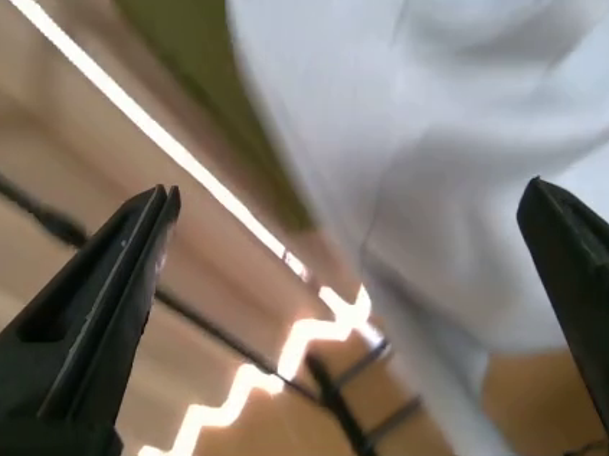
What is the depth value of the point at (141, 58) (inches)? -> The camera is 26.1 inches from the point at (141, 58).
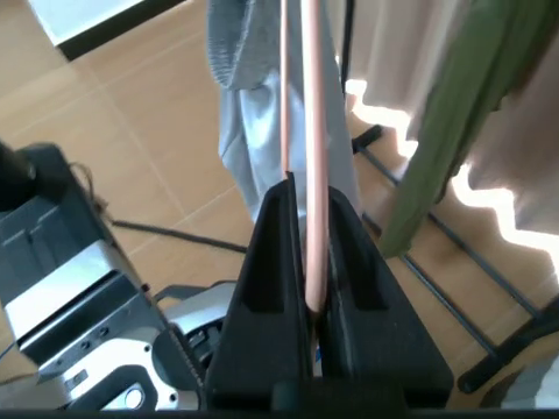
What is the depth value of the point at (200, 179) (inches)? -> The camera is 50.5 inches from the point at (200, 179).
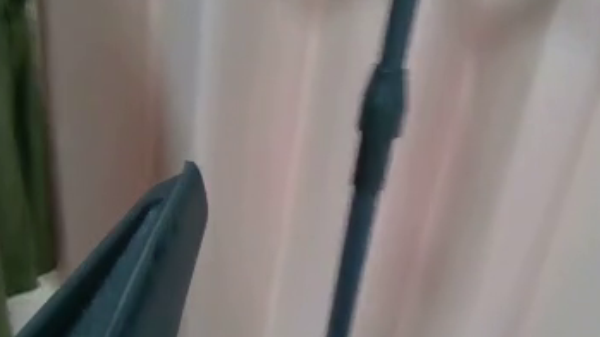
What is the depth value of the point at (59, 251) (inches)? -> The camera is 28.8 inches from the point at (59, 251).
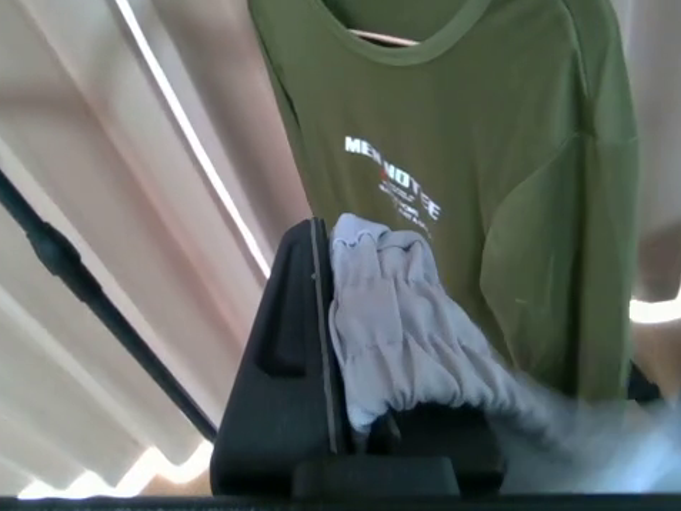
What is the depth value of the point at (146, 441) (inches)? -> The camera is 40.4 inches from the point at (146, 441).
